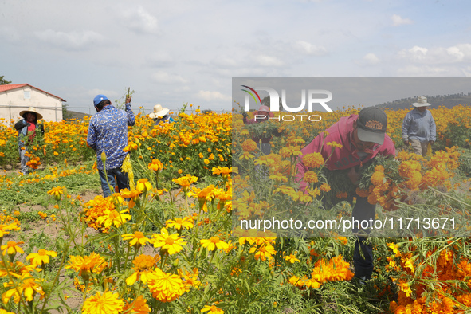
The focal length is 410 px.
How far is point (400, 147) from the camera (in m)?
2.88
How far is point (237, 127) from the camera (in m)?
2.75
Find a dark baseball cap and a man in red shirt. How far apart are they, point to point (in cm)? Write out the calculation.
Dark baseball cap: pixel (371, 125), depth ≈ 279.5 cm
Man in red shirt: pixel (352, 158), depth ≈ 293.9 cm
Offset across the image ≈ 24.1 cm
Depth offset = 293.9 - 279.5 = 14.4 cm
Total distance = sqrt(offset across the image^2 + depth offset^2) = sqrt(24.1^2 + 14.4^2) = 28.1 cm
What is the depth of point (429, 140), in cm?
280.7
